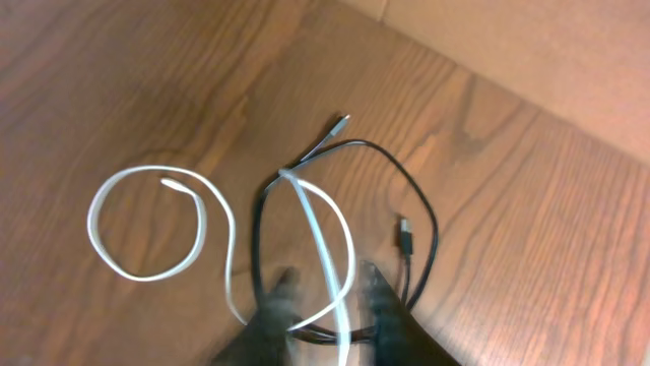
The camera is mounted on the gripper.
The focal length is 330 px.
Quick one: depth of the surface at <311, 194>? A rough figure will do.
0.33 metres
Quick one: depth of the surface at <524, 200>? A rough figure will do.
0.34 metres
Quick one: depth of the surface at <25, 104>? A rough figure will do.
0.34 metres
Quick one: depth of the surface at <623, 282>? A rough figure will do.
0.33 metres
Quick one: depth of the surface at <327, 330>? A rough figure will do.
0.30 metres
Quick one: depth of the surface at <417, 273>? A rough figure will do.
0.32 metres
